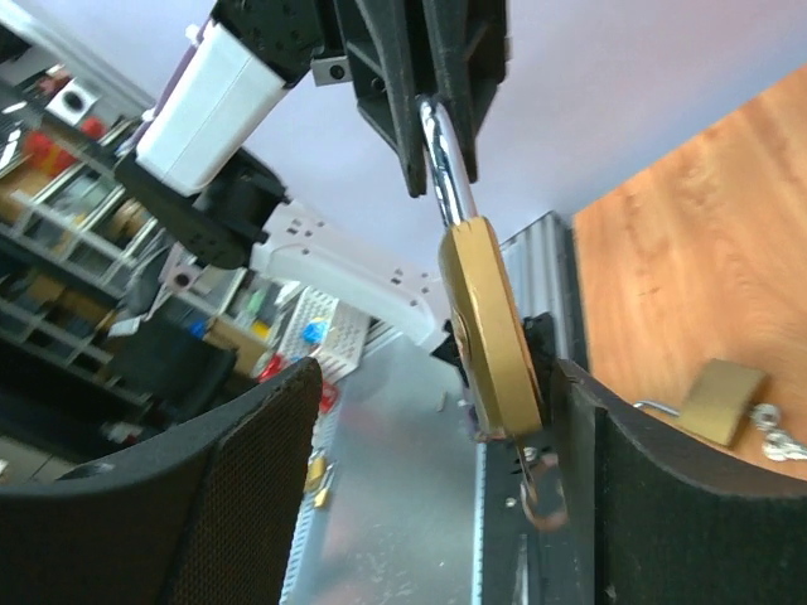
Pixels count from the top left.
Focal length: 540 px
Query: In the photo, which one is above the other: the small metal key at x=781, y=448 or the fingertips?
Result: In the photo, the fingertips are above the small metal key at x=781, y=448.
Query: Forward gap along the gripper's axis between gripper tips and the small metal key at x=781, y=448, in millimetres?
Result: 89 millimetres along the approach axis.
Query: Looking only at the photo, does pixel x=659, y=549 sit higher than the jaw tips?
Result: No.
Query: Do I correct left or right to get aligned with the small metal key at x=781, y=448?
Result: Should be right.
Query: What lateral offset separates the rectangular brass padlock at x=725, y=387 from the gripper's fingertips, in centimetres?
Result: Roughly 21.9 centimetres right.
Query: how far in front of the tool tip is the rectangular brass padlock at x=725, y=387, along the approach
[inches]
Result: Roughly 5.7 inches ahead of the tips.
